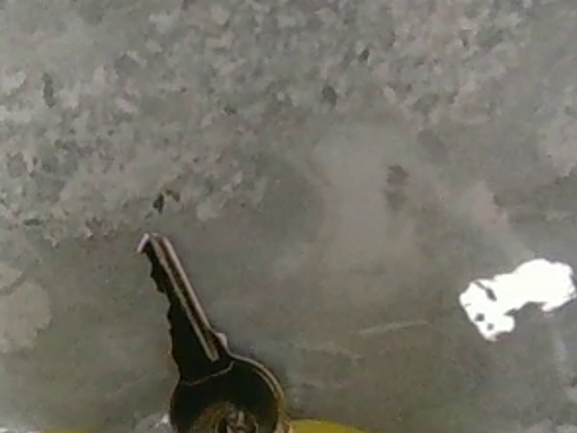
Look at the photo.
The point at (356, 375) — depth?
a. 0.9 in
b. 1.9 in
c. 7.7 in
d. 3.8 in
d
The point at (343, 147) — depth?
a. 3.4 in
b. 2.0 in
a
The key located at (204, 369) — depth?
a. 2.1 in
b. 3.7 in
b
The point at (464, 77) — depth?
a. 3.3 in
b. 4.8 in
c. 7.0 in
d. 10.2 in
a
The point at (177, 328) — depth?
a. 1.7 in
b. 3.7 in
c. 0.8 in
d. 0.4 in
b
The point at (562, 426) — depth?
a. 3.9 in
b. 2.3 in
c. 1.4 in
a
